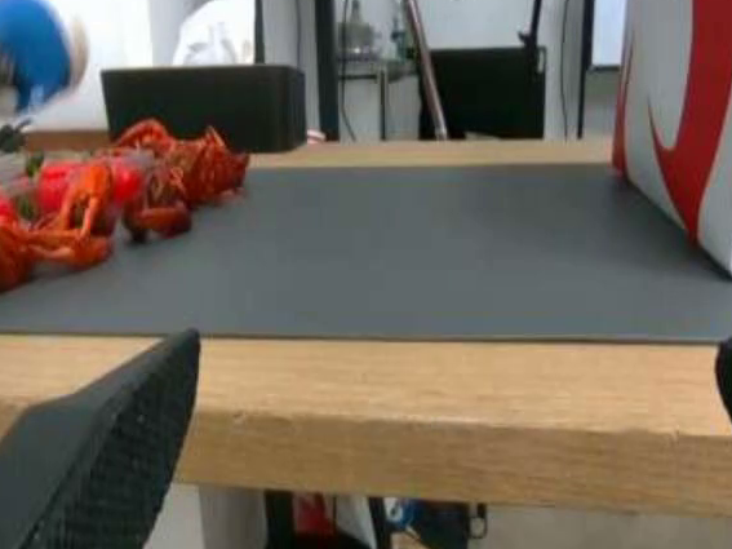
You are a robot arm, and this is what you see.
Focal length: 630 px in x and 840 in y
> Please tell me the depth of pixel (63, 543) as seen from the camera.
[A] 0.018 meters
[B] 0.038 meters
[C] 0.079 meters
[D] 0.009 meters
[C]
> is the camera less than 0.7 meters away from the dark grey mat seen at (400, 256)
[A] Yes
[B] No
[A]
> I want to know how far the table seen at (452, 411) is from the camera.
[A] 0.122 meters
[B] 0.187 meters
[B]
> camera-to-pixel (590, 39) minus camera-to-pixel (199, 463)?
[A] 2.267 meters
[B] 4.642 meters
[A]
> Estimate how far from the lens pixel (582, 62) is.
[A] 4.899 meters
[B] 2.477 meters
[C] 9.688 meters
[B]
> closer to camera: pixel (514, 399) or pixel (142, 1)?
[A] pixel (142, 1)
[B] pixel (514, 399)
[B]
